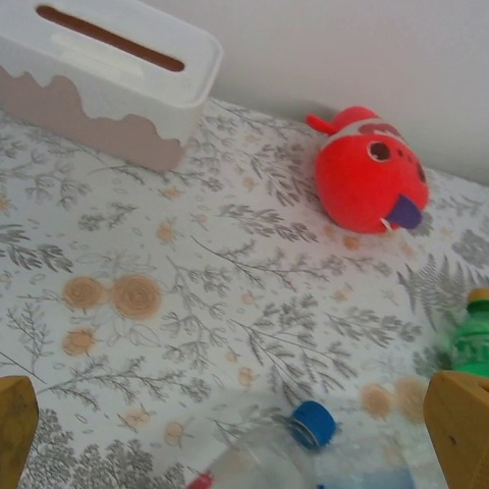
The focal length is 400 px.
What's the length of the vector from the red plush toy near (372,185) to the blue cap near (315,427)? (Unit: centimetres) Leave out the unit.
21.4
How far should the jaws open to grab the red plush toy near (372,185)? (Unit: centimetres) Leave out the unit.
10.0
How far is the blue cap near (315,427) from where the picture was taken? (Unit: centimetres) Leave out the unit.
27.2
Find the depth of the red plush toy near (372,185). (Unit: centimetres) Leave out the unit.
36.5
